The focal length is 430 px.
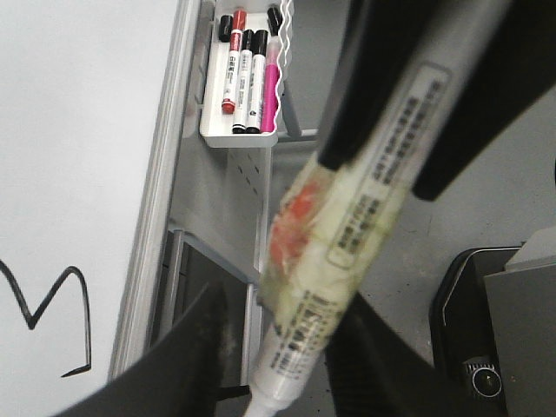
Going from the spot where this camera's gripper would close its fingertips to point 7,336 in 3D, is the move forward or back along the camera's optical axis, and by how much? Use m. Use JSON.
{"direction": "forward", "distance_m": 0.094}

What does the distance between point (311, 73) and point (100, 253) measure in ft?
3.801

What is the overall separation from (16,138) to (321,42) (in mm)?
1240

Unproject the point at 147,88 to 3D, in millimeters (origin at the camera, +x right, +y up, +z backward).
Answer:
(-93, 73, -304)

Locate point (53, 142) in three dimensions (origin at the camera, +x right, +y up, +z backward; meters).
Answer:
(-0.129, 0.028, -0.248)

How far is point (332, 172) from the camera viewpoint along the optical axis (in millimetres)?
90

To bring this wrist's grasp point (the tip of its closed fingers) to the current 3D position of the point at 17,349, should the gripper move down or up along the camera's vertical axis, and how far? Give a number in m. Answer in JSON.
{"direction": "down", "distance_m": 0.045}

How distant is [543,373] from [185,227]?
23.12 inches

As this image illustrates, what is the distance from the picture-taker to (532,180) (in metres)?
1.067

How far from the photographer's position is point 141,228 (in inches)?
10.84

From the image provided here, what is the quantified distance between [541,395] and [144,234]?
0.667 m

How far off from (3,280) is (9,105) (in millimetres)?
93

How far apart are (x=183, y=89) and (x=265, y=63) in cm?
20.0

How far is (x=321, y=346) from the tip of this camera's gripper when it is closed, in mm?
20

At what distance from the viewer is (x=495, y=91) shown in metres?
0.076

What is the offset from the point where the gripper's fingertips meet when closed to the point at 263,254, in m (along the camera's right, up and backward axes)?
(-0.024, -0.070, -0.577)

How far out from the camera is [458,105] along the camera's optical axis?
0.079 metres

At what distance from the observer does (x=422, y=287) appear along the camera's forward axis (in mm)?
1022

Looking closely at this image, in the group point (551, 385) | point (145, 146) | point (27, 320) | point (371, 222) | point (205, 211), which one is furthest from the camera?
point (551, 385)

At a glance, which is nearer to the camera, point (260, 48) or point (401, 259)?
point (260, 48)

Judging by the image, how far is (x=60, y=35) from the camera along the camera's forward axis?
0.871ft

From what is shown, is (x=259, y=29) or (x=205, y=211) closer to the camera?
(x=205, y=211)

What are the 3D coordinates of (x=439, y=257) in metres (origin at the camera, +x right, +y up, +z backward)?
(0.388, -0.160, -1.041)

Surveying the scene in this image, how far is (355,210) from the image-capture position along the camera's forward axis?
8.8 centimetres

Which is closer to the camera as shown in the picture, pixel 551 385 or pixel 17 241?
pixel 17 241

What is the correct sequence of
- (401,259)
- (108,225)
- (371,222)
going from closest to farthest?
(371,222)
(108,225)
(401,259)

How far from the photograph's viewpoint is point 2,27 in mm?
241
